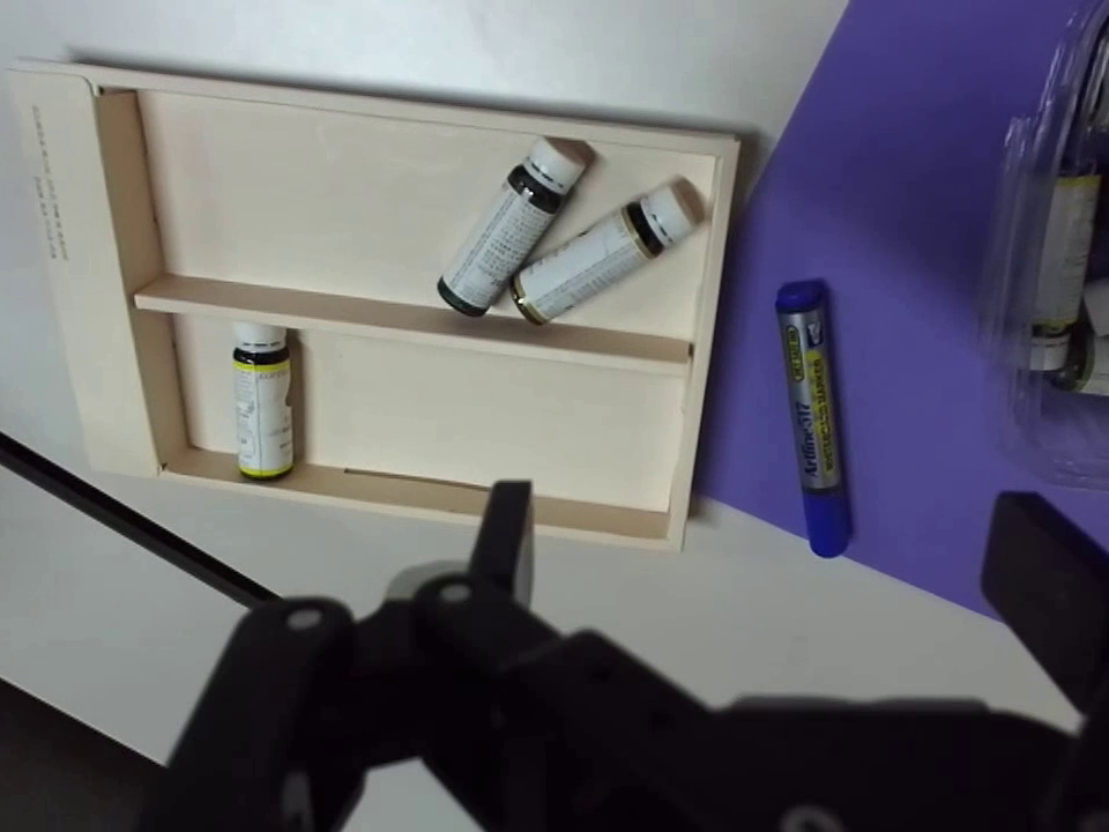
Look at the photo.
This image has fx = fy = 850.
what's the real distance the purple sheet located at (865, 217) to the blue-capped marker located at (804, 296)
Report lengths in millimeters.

39 millimeters

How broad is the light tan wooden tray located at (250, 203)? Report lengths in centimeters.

18.4 centimeters

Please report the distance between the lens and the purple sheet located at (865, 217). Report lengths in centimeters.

33.7 centimeters

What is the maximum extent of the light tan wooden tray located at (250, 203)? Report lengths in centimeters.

28.4 centimeters

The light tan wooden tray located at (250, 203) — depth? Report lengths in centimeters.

36.5 centimeters

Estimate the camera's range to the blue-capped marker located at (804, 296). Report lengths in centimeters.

33.8 centimeters

